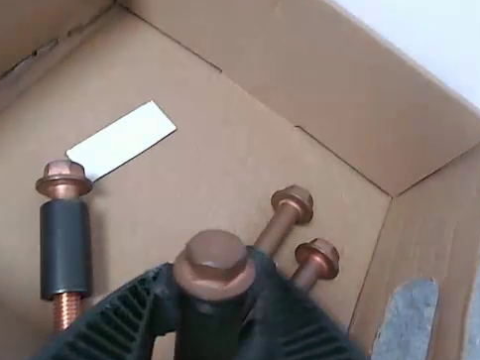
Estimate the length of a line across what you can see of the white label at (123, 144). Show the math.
Real size: about 1.9 cm
Edge pixels: (111, 124), (132, 159)
Size in pixels = sqrt((132 - 111)^2 + (159 - 124)^2) = 41 px
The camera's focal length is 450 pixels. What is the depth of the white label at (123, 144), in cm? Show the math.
Depth = focal length * real size / size in pixels = 450 * 1.9 / 41 = 20.9 cm
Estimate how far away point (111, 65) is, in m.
0.21
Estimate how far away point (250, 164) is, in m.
0.22
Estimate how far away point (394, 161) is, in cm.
22.4
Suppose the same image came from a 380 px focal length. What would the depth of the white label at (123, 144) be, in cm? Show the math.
Depth = focal length * real size / size in pixels = 380 * 1.9 / 41 = 17.6 cm
